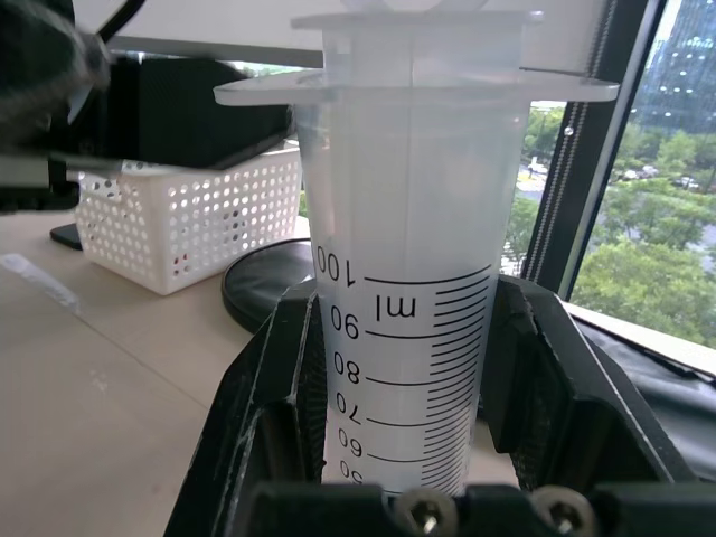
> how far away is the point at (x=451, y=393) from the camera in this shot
8.2cm.
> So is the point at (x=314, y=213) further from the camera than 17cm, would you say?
No.
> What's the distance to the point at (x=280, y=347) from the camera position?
7.0cm.
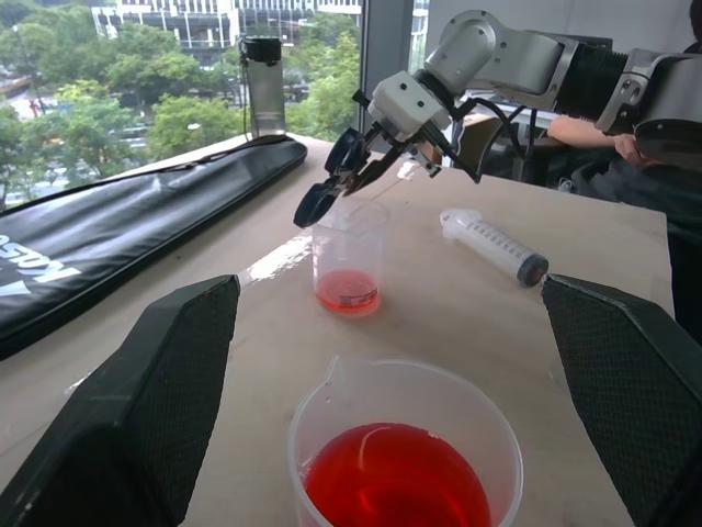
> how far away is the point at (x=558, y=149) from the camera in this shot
105.1cm.
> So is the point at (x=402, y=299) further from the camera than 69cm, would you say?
No.
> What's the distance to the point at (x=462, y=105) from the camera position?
37.2cm.
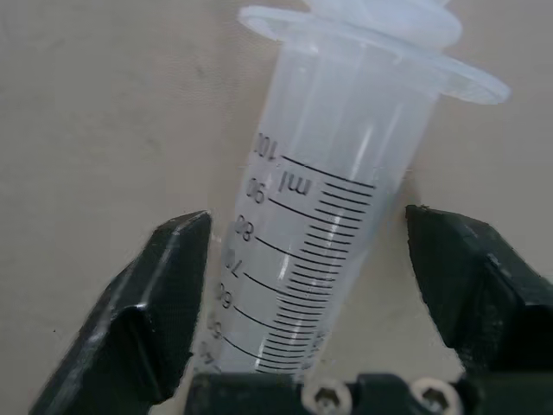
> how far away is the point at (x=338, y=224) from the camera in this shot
8.0cm.
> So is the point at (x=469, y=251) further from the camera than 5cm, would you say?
Yes.
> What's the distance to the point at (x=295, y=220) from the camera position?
7.9cm.
